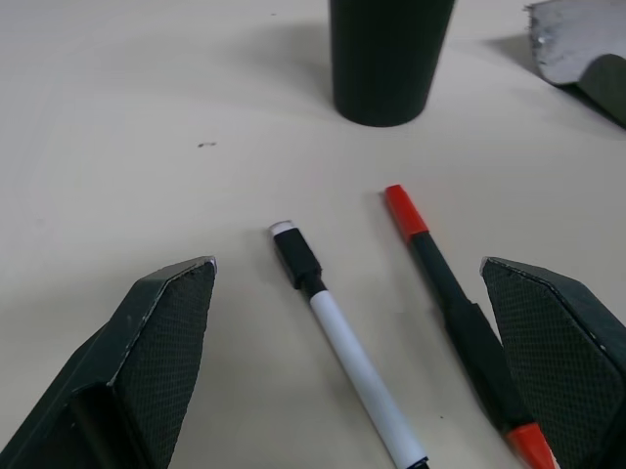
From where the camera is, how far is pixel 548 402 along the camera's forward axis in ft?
0.243

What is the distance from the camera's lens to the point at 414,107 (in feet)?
0.731

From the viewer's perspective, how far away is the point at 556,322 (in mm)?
71

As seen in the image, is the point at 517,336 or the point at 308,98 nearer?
the point at 517,336

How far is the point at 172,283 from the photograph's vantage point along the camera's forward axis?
77 millimetres

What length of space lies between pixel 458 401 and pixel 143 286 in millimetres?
107

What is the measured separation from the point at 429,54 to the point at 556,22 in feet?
0.409

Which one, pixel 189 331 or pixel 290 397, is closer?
pixel 189 331

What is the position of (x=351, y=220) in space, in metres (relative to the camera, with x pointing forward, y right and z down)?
(0.179, 0.017, -0.007)

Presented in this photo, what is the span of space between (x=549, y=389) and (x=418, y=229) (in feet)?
0.324

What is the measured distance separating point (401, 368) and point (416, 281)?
0.124 feet

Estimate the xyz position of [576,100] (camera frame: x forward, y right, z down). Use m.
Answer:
(0.238, 0.162, -0.084)

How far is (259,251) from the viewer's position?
16.7 centimetres

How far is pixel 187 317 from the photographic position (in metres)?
0.082

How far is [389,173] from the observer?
19.9 centimetres

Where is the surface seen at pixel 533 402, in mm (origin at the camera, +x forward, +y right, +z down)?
(79, 45, 35)

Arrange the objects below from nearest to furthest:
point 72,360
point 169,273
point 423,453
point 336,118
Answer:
point 72,360 → point 169,273 → point 423,453 → point 336,118

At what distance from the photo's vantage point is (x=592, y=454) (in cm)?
6.2

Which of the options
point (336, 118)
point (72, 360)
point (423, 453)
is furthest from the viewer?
point (336, 118)

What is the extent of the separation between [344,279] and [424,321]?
3.5 centimetres

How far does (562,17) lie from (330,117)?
0.571 ft

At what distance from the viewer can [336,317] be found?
5.69 inches

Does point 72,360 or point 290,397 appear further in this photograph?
point 290,397
